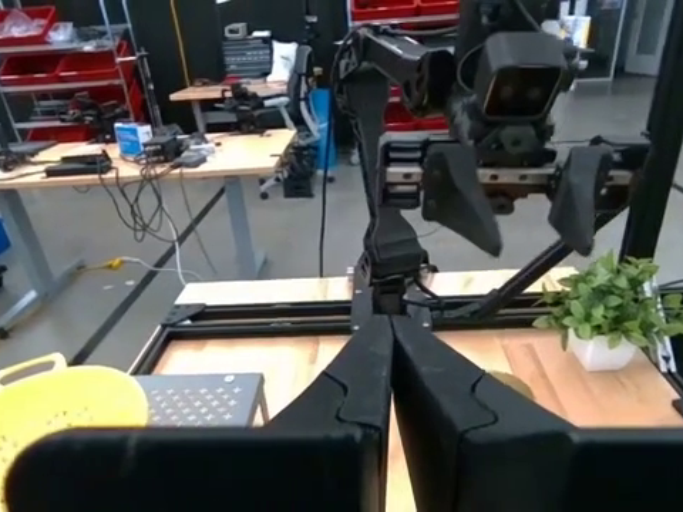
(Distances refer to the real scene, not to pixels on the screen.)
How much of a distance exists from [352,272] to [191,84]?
4.26 meters

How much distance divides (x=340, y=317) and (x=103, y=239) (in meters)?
3.03

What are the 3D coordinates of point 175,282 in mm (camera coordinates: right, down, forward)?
(-962, 153, 2686)

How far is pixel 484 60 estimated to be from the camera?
1.010 feet

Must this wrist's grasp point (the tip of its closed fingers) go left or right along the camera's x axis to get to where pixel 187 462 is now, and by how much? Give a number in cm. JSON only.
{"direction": "left", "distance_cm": 2.4}

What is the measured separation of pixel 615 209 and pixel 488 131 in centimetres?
11.6

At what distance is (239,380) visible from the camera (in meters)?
0.43

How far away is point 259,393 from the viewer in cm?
42.7

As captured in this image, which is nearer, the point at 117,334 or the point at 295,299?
the point at 295,299

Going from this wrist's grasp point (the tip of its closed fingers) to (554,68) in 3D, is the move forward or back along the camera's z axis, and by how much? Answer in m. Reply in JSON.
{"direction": "forward", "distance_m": 0.177}

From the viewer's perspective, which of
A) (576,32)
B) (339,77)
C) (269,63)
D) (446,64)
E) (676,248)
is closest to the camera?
(446,64)

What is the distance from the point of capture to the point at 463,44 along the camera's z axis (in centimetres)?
35.5

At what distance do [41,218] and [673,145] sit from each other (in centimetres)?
420.6

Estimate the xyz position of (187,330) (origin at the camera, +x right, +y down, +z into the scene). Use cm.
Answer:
(-25.2, 12.2, 75.4)

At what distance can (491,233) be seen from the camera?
26.7 centimetres

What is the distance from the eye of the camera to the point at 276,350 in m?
0.71

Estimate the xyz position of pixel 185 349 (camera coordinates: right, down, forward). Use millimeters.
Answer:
(-248, 148, 734)

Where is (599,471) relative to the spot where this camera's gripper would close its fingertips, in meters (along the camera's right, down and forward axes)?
(0.007, -0.004, -0.075)

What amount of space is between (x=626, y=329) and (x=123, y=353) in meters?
2.12

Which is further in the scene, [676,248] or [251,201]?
[251,201]

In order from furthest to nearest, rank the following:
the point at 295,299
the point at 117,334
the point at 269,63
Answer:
the point at 269,63
the point at 117,334
the point at 295,299

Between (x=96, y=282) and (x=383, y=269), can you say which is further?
(x=96, y=282)

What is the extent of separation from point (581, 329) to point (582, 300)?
36 millimetres

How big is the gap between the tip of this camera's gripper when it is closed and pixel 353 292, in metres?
0.70

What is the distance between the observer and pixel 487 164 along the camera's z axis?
1.062ft

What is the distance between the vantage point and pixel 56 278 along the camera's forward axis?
274.1 cm

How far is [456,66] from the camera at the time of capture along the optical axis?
39.2cm
